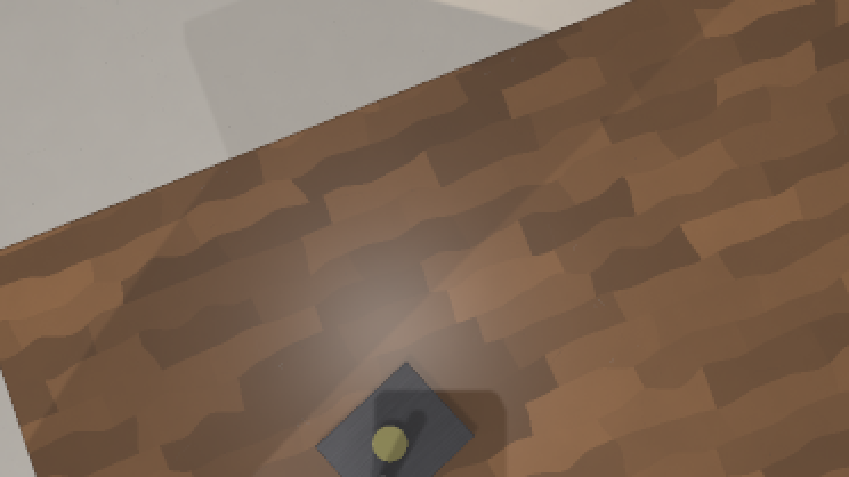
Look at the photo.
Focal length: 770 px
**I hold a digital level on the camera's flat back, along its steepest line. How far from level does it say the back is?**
Approx. 10°.

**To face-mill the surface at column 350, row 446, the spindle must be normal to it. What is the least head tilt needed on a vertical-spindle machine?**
Approx. 0°.

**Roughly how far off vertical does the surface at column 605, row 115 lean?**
Approx. 90°.

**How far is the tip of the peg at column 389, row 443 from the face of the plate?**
Approx. 0.7 centimetres.

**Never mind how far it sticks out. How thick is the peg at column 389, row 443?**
Approx. 2.1 centimetres.

